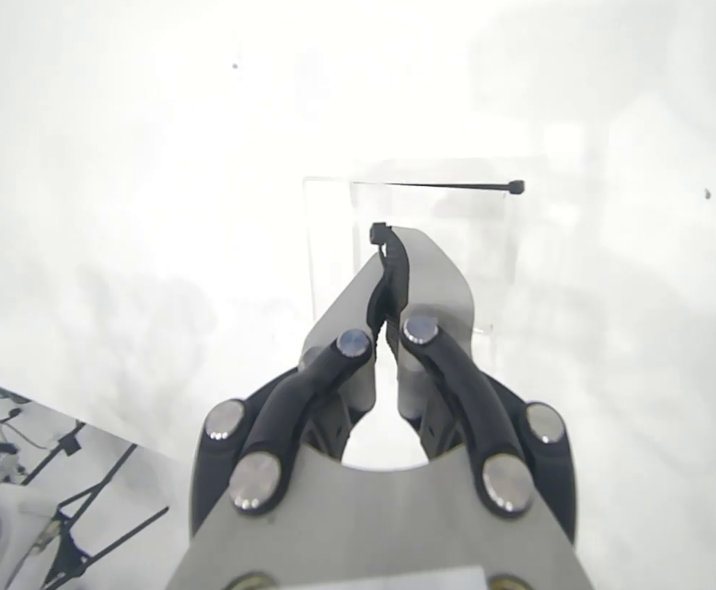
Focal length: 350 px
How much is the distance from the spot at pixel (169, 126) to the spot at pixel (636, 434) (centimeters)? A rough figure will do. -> Roughly 34 cm in a straight line.
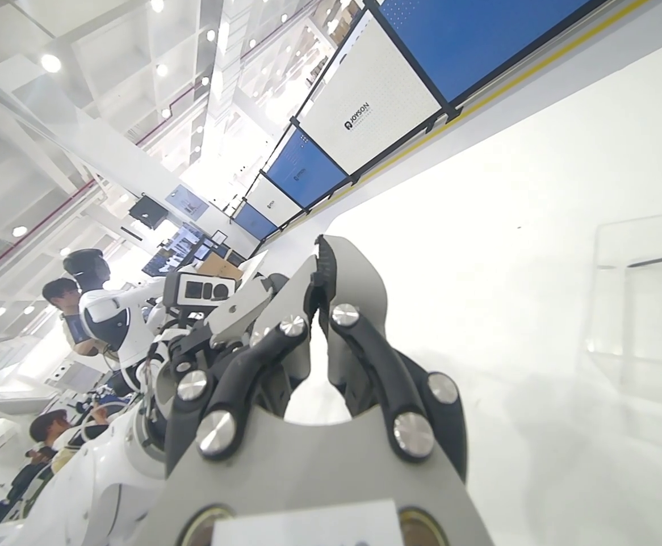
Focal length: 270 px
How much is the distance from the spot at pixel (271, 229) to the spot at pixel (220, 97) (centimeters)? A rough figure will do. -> Roughly 351 cm in a straight line.
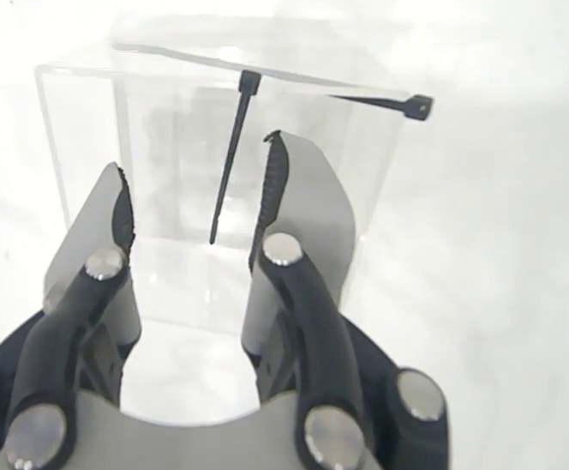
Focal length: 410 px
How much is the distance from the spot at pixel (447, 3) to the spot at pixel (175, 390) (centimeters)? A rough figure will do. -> Roughly 24 cm in a straight line.
